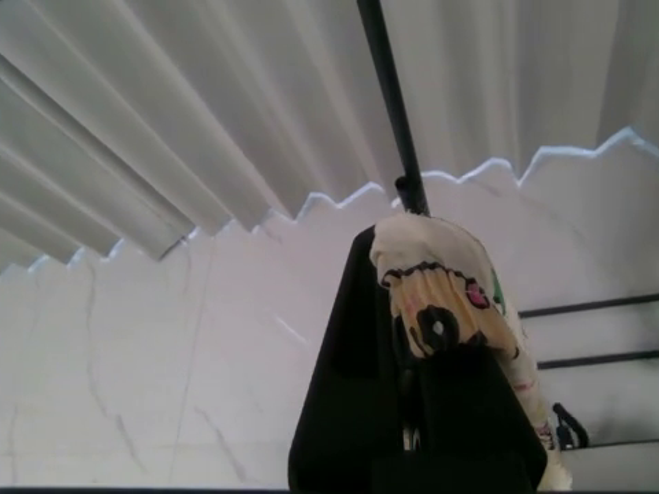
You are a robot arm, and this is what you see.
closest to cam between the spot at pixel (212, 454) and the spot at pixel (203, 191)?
The spot at pixel (212, 454).

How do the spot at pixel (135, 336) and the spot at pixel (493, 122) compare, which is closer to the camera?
The spot at pixel (493, 122).

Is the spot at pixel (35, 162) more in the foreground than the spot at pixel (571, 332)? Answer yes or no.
No.

